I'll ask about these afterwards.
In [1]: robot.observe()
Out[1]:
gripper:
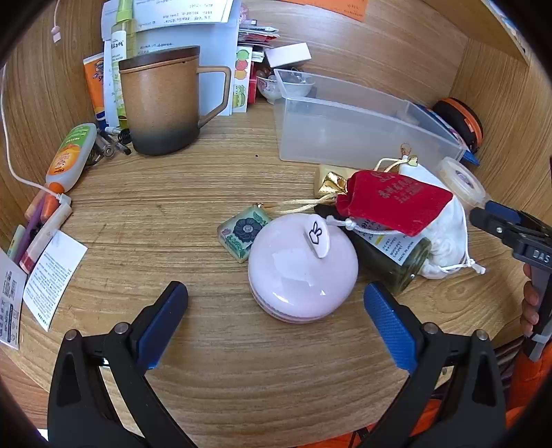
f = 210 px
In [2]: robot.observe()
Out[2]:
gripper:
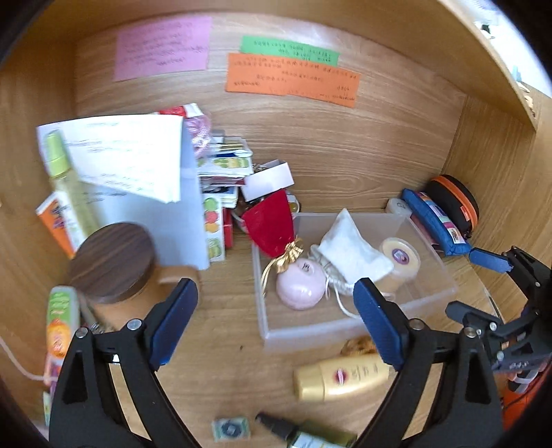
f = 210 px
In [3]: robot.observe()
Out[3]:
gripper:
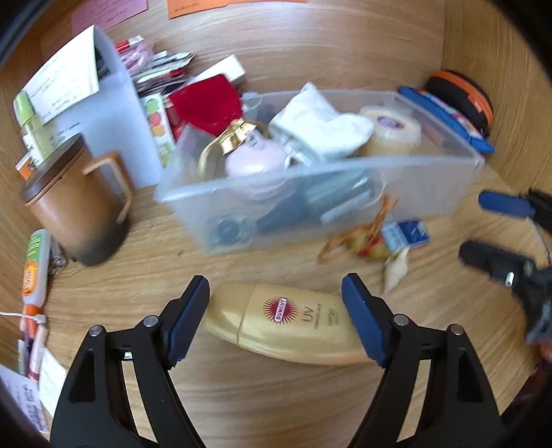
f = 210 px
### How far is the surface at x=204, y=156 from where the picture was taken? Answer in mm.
About 176 mm.

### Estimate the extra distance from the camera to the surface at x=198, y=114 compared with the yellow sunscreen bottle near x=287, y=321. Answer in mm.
Looks like 63 mm.

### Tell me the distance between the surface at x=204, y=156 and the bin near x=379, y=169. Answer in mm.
Around 144 mm, point to point.

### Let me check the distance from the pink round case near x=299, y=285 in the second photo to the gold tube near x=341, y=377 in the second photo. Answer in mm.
It comes to 115 mm.

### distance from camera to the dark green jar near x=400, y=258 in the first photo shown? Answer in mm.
The depth is 100 mm.

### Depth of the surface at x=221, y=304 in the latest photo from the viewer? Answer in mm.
112 mm, roughly.

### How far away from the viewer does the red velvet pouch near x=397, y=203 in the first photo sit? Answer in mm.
That's 99 mm.

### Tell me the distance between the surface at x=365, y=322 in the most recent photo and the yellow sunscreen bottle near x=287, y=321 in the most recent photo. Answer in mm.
42 mm or so.

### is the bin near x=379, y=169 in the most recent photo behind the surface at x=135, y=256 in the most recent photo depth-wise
No

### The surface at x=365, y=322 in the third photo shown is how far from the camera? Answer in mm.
Approximately 78 mm.

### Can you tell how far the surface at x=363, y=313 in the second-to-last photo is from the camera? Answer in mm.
I'd estimate 94 mm.

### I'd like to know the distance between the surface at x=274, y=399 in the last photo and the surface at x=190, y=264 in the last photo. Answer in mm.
Around 119 mm.

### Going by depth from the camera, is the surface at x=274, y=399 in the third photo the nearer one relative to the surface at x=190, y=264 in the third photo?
Yes

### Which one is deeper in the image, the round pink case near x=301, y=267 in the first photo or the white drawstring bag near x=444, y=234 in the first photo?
That's the white drawstring bag.

